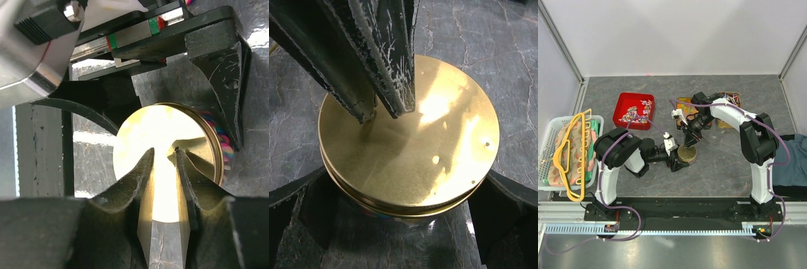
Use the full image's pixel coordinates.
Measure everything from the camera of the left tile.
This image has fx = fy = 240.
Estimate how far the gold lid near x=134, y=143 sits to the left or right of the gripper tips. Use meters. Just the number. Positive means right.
-0.02
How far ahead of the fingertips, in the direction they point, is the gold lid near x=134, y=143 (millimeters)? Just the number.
19
